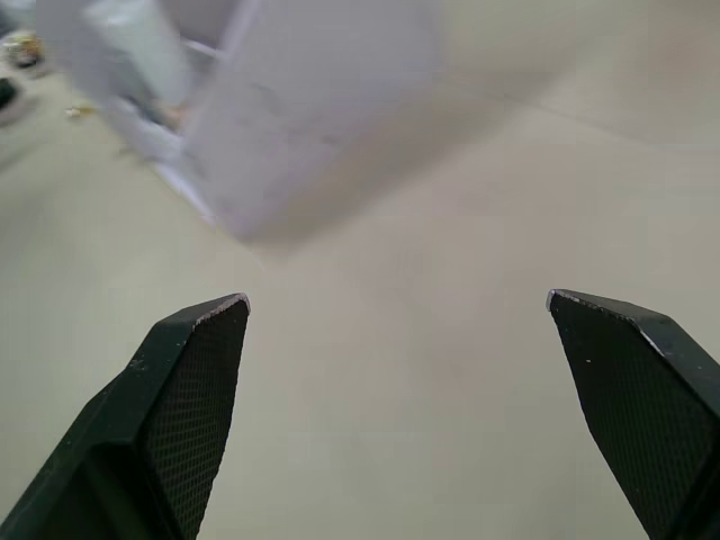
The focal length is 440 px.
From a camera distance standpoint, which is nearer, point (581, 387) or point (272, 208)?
point (581, 387)

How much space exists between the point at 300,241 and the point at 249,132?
2.71 inches

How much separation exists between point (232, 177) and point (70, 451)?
211 millimetres

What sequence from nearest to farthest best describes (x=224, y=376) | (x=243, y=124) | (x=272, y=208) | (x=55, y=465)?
(x=55, y=465), (x=224, y=376), (x=243, y=124), (x=272, y=208)

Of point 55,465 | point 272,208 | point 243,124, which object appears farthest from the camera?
point 272,208

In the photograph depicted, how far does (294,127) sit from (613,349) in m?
0.226

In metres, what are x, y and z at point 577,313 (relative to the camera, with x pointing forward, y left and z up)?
(0.090, -0.044, -0.010)

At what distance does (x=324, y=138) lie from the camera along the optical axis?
0.287 m

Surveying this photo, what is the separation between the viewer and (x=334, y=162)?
0.305 meters

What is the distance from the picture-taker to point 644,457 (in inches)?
2.72

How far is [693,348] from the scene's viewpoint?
6.7cm

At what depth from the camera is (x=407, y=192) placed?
27.0 centimetres

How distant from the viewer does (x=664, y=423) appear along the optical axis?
6.4 centimetres

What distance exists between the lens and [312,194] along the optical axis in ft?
0.959

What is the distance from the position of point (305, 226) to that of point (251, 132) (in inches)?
2.53

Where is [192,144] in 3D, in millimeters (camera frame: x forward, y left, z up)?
(221, 85, 60)

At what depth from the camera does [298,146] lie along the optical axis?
0.273m

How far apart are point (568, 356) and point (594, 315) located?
0.046ft

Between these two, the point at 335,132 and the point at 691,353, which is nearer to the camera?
the point at 691,353

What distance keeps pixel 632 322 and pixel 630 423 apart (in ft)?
0.054

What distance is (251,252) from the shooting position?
0.273m

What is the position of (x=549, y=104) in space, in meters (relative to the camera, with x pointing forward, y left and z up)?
(0.285, -0.120, 0.104)

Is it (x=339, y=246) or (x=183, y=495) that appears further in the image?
(x=339, y=246)
